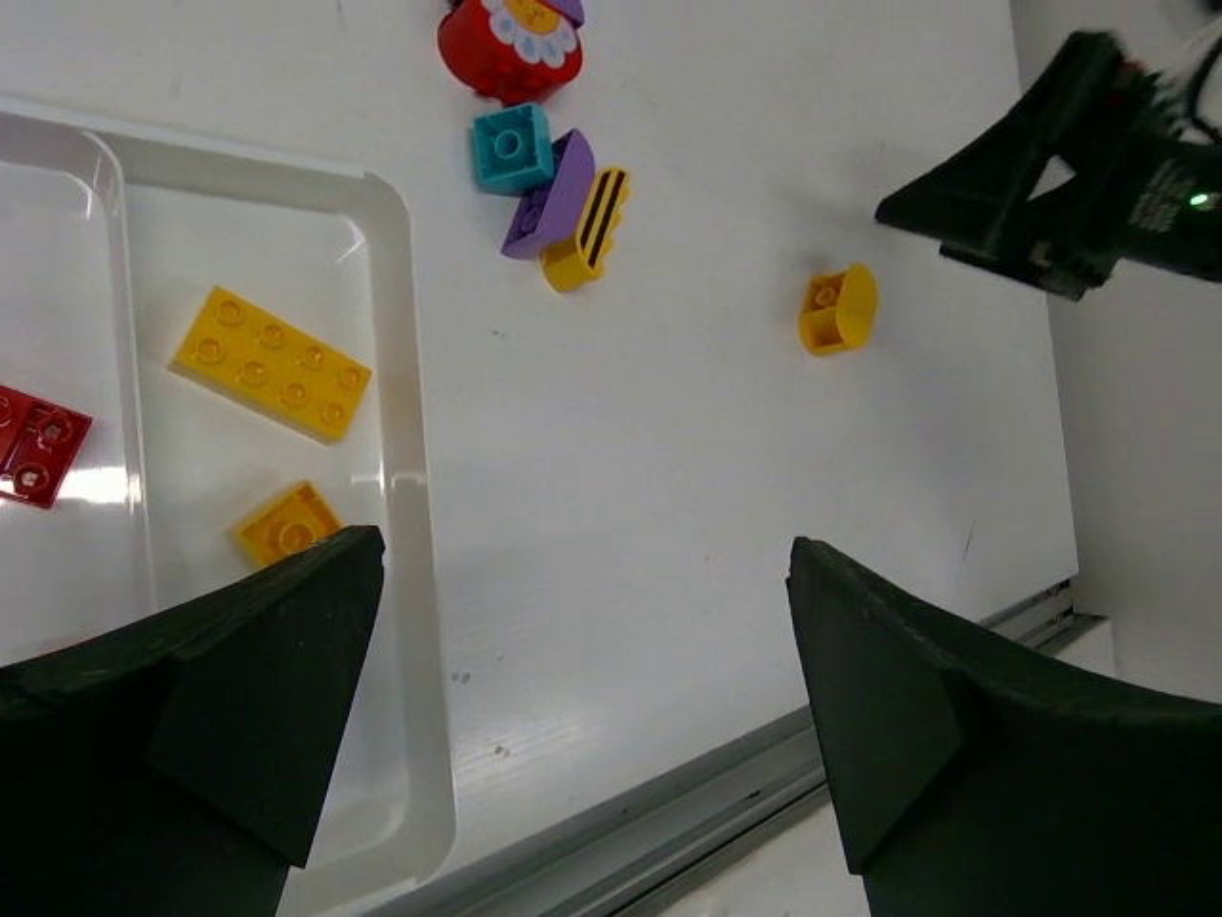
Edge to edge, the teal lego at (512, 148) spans 3.8cm.
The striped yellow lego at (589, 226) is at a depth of 36.3cm.
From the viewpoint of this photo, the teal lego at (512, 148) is 35.5cm away.
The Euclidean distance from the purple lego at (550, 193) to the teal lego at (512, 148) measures 3.1cm.
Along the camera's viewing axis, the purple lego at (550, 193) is 34.9cm out.
